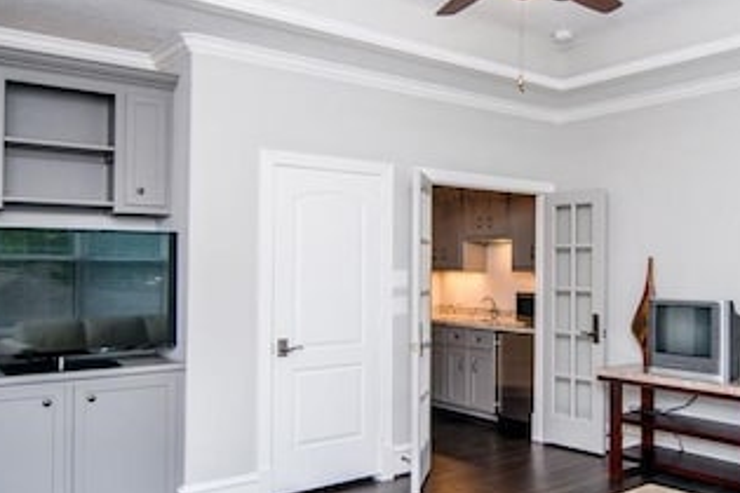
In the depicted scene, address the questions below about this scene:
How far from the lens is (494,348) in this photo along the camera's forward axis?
679cm

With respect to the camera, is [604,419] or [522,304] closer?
[604,419]

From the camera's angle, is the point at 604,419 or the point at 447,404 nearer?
the point at 604,419

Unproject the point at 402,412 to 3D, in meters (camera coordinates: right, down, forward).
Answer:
(0.25, 1.18, 5.28)

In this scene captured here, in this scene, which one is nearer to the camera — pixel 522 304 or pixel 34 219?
pixel 34 219

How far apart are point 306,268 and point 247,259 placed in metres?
0.40

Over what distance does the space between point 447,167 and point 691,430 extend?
2.55 meters

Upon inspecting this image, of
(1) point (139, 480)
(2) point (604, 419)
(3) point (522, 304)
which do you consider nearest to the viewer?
(1) point (139, 480)

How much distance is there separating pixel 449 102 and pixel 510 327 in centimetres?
222

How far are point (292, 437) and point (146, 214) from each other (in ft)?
5.43

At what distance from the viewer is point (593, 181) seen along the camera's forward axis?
591 centimetres

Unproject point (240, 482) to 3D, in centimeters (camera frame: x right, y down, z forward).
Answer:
(-75, 143, 460)

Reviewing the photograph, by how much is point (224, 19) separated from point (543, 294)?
10.8 feet

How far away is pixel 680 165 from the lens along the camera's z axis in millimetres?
5246

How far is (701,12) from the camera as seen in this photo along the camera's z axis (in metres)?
4.48

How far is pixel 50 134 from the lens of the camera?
4876 mm

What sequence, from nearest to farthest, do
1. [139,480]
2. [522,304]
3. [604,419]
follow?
[139,480], [604,419], [522,304]

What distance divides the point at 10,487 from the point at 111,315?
1.00m

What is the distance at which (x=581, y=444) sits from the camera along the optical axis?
5.69m

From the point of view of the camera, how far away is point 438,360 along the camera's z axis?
7.60 m

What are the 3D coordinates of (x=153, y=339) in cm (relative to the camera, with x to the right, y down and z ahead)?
(-122, 55, 458)

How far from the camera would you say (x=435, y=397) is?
7.65 metres

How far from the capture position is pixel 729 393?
13.9 feet
